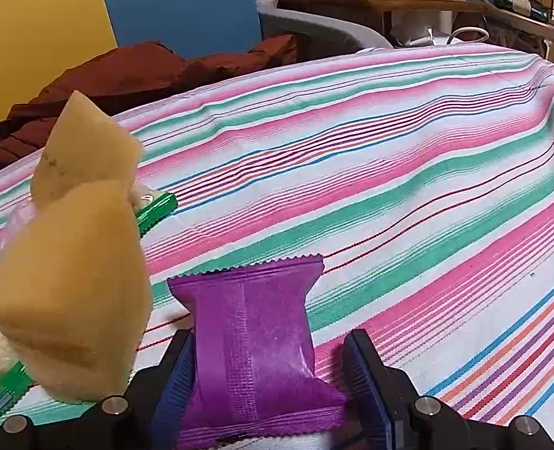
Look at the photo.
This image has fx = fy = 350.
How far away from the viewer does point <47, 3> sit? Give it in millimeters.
580 millimeters
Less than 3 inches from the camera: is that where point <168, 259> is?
nope
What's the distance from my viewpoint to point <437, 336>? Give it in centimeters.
11.6 centimeters
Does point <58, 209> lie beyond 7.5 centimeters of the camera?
yep
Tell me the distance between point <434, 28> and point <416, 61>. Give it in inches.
31.4 inches
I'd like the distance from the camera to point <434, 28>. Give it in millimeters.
915 millimeters
